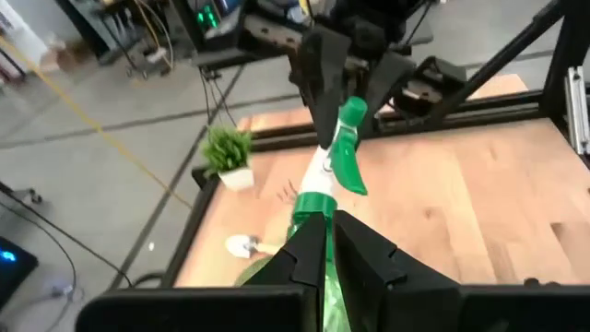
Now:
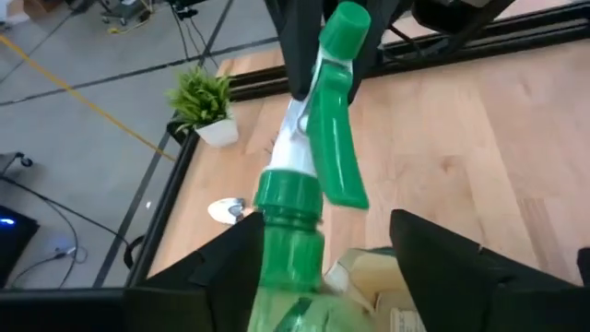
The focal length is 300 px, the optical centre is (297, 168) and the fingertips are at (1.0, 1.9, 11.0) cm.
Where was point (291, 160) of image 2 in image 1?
[320, 186]
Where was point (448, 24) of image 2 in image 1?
[418, 109]
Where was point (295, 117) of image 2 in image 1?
[321, 159]
